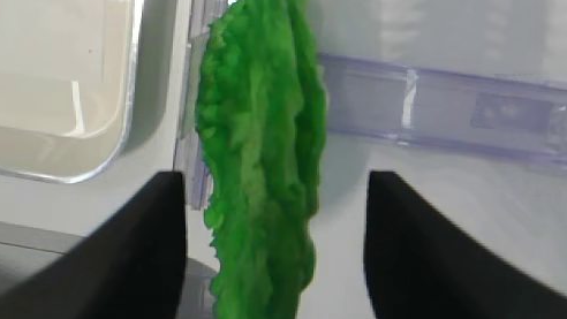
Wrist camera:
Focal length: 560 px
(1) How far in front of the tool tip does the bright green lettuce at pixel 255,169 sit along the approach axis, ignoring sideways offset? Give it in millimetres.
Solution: 38
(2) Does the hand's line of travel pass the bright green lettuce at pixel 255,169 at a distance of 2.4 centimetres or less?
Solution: Yes
